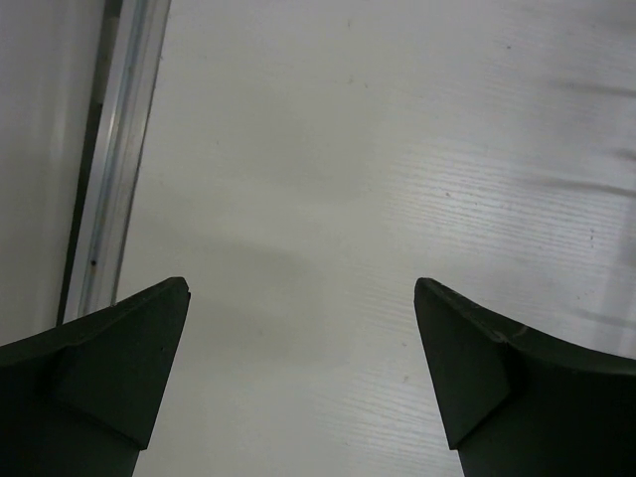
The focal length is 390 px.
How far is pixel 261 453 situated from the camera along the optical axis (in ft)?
0.889

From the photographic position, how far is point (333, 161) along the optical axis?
10.00 inches

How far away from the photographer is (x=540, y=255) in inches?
10.15

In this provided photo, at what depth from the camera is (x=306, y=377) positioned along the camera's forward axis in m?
0.266

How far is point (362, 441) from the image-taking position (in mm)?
269

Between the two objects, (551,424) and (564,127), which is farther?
(564,127)

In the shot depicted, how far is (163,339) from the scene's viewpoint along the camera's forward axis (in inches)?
4.86

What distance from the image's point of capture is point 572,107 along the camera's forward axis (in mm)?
249

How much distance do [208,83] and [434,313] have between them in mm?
210

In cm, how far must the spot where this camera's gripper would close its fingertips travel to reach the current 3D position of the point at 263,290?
11.7

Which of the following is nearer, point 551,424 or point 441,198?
point 551,424

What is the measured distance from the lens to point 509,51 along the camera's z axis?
0.247m

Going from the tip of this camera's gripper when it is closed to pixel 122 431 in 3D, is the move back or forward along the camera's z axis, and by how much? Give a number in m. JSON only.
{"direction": "back", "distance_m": 0.052}

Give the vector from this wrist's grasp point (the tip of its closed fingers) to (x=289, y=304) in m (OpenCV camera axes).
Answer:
(-0.015, 0.024, 0.113)

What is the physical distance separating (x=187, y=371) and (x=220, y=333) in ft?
0.117

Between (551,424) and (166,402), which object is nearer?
(551,424)

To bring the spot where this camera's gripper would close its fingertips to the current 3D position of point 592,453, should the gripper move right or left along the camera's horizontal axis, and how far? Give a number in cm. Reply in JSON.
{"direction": "right", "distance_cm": 4.8}

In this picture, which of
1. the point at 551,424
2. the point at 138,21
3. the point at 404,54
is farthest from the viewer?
the point at 138,21

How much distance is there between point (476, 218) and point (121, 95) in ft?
0.902

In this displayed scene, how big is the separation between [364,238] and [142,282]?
0.152 meters

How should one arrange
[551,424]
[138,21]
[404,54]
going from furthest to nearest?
[138,21] > [404,54] > [551,424]

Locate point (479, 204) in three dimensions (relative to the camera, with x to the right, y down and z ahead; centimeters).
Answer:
(10.5, -2.6, 25.5)

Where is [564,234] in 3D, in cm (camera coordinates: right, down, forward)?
(16.3, -0.7, 25.7)

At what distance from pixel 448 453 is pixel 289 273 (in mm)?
168

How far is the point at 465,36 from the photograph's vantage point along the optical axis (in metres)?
0.246

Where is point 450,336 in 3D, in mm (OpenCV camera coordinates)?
(37, 26, 111)

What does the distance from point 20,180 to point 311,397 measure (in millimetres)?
271
